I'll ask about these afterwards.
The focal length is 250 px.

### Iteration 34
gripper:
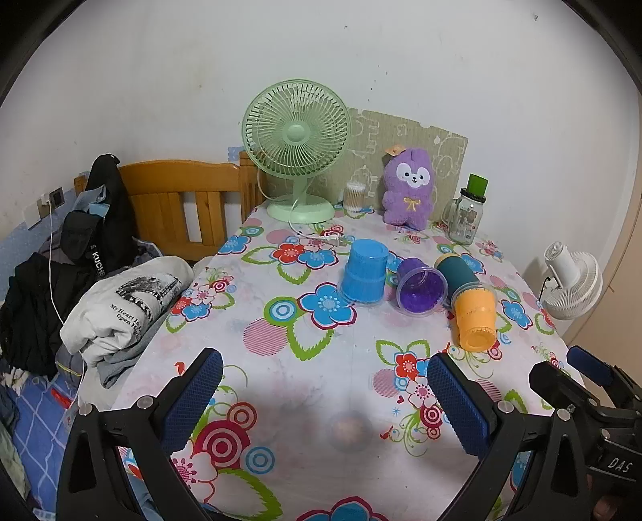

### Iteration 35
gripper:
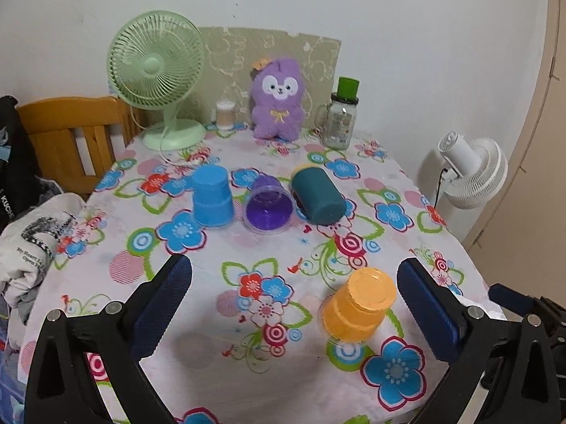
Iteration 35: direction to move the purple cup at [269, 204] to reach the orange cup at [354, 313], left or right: right
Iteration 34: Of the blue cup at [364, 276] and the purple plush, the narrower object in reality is the blue cup.
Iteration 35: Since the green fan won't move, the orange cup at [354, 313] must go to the left in the image to meet it.
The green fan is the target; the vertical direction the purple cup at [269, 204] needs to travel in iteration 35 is up.
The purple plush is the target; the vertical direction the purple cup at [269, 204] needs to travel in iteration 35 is up.
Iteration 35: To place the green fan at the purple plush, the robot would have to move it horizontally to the right in the image.
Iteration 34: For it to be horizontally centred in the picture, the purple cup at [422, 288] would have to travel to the left.
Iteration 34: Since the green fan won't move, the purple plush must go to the left in the image to meet it.
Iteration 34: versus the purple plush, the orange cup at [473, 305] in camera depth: closer
